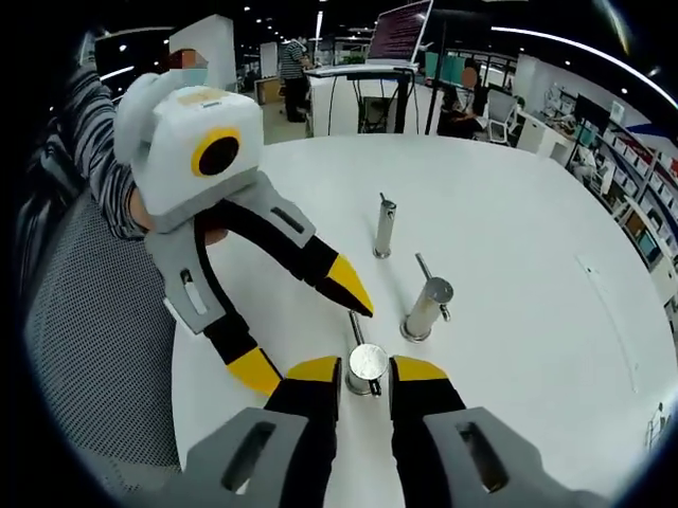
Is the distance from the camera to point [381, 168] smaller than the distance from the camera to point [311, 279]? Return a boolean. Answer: false
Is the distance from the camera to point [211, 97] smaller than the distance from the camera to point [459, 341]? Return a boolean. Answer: true
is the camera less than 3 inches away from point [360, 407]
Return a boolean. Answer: false
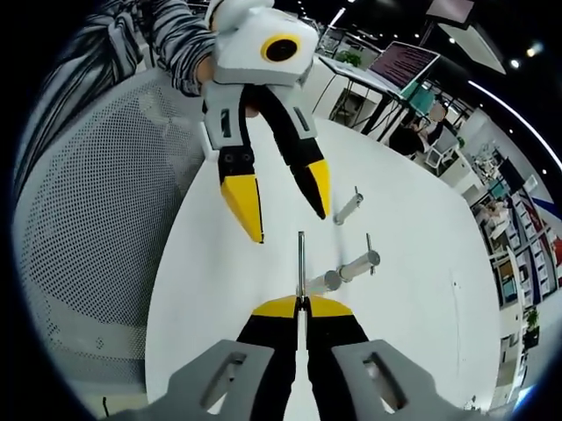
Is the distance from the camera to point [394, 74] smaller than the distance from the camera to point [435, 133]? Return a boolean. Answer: true
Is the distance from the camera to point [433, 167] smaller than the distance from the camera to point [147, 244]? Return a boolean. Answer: false
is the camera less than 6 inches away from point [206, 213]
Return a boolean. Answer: false
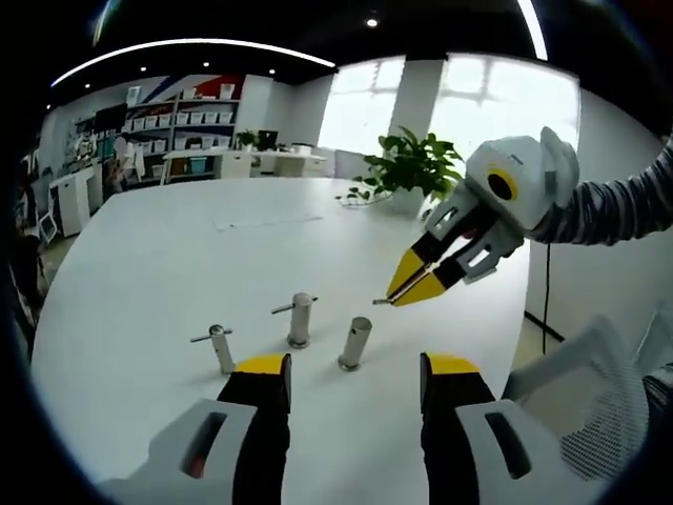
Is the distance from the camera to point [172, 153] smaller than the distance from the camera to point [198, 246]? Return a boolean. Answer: false
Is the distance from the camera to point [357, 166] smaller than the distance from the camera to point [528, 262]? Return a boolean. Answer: false
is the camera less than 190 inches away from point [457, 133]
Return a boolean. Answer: true
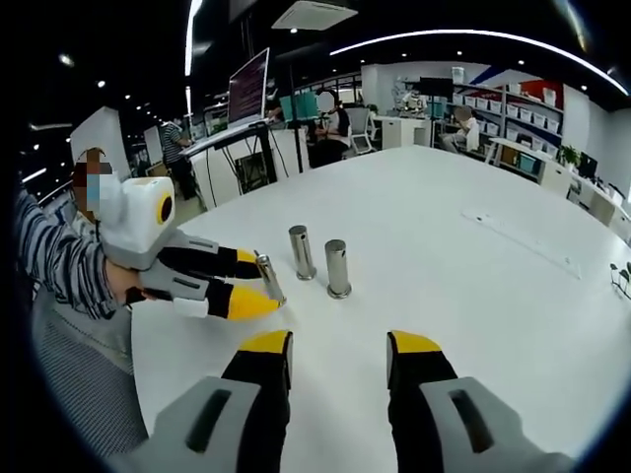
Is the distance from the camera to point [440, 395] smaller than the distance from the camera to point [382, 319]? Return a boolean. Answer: true
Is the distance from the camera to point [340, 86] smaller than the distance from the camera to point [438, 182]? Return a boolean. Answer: false
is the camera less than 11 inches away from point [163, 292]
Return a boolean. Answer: true
